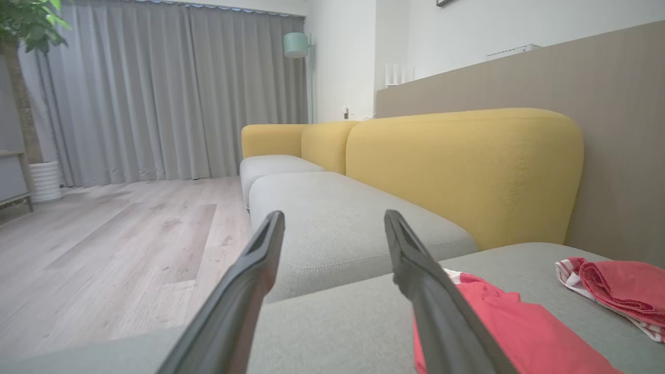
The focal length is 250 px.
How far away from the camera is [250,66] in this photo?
3.07 meters

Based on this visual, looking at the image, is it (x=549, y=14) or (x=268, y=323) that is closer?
(x=268, y=323)

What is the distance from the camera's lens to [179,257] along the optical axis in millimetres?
1232

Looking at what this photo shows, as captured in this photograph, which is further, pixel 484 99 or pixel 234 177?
pixel 234 177

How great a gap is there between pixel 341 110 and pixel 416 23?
91.1 centimetres

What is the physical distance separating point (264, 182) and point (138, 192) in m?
1.92

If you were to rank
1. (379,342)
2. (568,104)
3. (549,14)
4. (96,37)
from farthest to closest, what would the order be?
(96,37) > (549,14) > (568,104) > (379,342)

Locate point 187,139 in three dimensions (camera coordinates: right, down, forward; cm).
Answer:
(-173.4, -71.2, 300.0)

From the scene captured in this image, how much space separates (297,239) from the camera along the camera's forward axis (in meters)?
0.63

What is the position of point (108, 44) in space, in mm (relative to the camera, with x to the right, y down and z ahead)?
(-2372, -1635, 2539)

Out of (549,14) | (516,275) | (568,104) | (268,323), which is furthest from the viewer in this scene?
(549,14)

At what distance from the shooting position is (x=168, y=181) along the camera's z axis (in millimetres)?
2968

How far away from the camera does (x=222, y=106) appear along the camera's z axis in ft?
10.07

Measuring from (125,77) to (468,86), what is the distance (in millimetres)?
3376

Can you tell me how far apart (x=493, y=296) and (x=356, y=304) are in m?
0.17

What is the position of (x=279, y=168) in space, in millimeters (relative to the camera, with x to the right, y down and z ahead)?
(-359, -203, 1699)

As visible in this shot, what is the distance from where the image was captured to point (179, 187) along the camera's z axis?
265.4 cm

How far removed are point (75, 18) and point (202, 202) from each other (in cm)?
243.7

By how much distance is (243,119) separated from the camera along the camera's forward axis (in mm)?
3182

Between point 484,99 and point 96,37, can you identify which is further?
point 96,37

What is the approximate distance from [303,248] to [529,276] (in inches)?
17.13

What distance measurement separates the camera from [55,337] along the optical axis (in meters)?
0.73

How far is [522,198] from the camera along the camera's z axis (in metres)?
0.66
